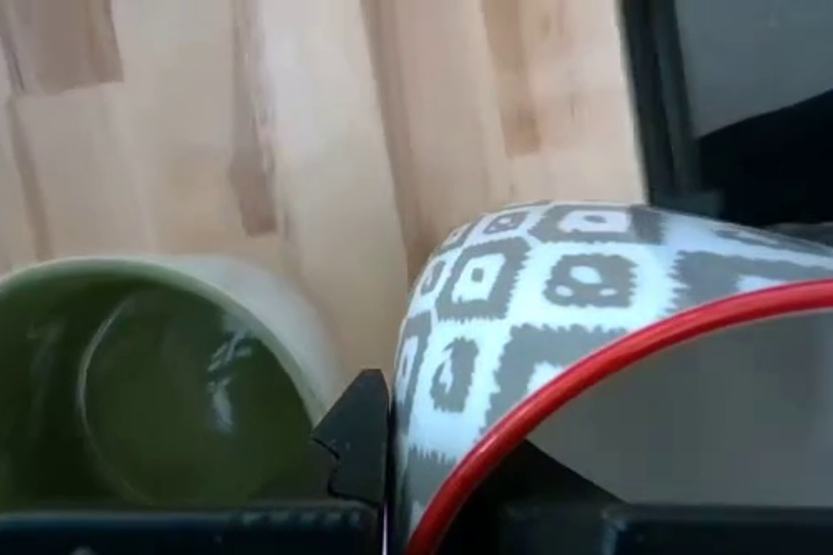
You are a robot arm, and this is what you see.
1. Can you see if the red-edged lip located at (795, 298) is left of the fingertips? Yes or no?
No
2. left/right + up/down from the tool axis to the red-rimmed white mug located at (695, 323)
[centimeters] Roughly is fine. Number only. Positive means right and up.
[+3, +3]
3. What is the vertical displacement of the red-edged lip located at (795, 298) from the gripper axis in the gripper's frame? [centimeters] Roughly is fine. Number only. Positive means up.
+4
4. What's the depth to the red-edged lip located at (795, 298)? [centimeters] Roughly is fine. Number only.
6
